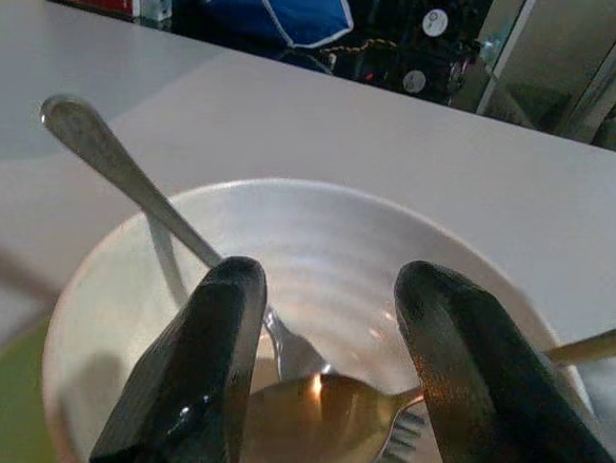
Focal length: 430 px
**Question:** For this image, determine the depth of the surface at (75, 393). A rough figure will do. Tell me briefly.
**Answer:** The surface at (75, 393) sits 4 inches from the camera.

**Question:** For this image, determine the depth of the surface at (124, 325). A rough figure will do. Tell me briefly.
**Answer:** The surface at (124, 325) sits 6 inches from the camera.

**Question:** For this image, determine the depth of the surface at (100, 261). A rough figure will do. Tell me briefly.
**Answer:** The surface at (100, 261) sits 6 inches from the camera.

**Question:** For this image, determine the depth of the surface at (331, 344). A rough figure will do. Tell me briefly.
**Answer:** The surface at (331, 344) sits 7 inches from the camera.

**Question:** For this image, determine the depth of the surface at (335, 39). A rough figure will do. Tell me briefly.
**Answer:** The surface at (335, 39) sits 29 inches from the camera.

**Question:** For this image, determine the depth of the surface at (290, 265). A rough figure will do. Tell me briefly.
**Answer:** The surface at (290, 265) sits 8 inches from the camera.

